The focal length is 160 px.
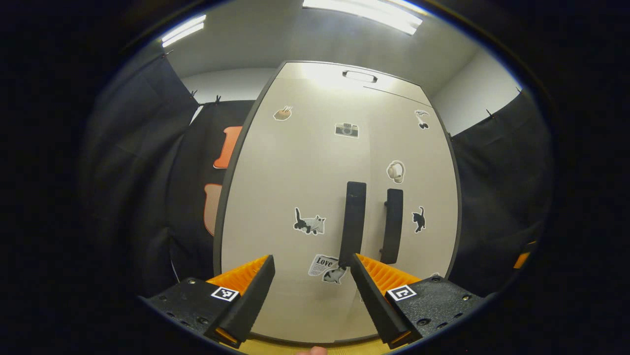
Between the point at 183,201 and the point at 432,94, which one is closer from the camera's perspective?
the point at 183,201

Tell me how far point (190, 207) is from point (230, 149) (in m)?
0.44

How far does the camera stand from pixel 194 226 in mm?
638

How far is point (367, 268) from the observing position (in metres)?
0.11

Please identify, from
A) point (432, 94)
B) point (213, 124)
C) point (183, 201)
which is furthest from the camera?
point (432, 94)

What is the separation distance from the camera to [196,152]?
74.8 centimetres

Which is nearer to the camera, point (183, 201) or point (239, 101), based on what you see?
point (183, 201)

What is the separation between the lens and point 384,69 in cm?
132.9

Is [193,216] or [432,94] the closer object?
[193,216]

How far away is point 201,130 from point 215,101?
0.33 m

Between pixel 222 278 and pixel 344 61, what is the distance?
227.6 centimetres

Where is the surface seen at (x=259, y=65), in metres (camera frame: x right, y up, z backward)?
(-0.726, 1.722, -1.469)

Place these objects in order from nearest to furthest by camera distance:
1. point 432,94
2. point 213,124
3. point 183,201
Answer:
point 183,201, point 213,124, point 432,94

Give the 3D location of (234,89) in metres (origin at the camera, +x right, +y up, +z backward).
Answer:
(-0.863, 1.105, -1.268)

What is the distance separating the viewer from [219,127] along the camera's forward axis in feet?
2.70

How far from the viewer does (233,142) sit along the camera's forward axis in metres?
0.80

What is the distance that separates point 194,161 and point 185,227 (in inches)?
17.04

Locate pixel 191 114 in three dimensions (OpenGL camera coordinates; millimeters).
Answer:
(-891, 537, -783)

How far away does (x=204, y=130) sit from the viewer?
80.7 centimetres

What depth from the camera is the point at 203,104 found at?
2.927ft

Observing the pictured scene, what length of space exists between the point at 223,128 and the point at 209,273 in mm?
1018

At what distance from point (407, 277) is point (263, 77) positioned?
207.2cm

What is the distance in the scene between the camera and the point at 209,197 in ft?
2.28
